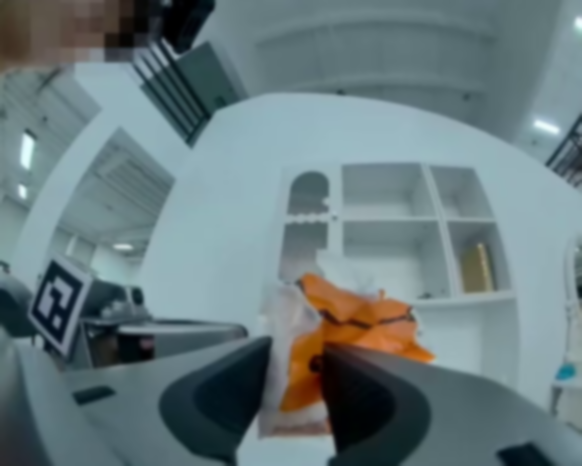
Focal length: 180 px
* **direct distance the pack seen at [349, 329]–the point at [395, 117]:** 1.67 m
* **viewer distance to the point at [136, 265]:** 3.43 m
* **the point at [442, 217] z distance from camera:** 0.58 m
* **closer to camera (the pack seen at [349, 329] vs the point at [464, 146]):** The pack seen at [349, 329]
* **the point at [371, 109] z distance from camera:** 1.33 m
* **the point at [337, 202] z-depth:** 0.73 m
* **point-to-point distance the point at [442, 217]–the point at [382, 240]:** 0.28 m
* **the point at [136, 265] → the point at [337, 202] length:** 4.57 m
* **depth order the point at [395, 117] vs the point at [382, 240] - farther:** The point at [395, 117]
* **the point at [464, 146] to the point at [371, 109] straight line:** 0.79 m
